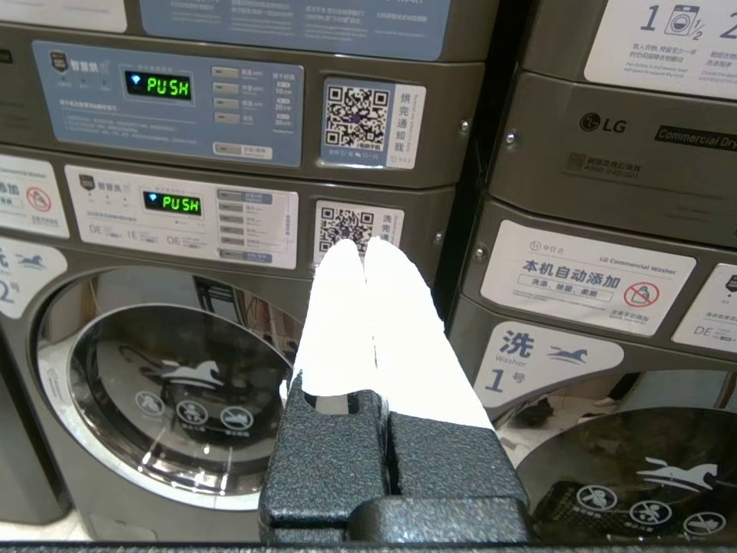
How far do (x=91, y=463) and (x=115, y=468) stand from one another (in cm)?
6.0

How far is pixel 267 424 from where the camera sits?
2.626 ft

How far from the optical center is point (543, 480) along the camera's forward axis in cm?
76.1

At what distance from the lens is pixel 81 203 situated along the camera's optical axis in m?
0.58

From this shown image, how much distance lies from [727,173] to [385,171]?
30.8 cm

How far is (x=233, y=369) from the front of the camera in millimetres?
741

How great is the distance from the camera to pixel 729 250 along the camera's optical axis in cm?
51.9

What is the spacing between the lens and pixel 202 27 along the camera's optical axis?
458 millimetres

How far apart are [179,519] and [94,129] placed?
31.75 inches

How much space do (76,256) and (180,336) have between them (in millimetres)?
179

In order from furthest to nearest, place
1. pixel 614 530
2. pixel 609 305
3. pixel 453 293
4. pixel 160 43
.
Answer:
pixel 614 530 → pixel 453 293 → pixel 609 305 → pixel 160 43

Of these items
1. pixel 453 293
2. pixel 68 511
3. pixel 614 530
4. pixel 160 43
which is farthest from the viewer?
pixel 68 511

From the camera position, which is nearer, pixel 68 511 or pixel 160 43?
pixel 160 43

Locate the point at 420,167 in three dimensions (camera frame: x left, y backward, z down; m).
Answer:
(-0.053, -0.537, -0.115)

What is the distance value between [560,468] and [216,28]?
0.71 meters

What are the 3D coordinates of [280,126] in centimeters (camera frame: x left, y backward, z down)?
(9.1, -50.9, -15.4)

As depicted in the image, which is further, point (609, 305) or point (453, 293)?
point (453, 293)

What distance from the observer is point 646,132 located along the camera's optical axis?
469 mm

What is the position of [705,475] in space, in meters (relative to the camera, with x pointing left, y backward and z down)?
(-0.453, -0.716, 0.268)

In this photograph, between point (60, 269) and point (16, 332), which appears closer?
point (60, 269)

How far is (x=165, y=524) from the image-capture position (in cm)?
100.1

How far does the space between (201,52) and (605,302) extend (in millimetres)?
496

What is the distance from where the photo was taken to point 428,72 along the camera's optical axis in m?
0.48
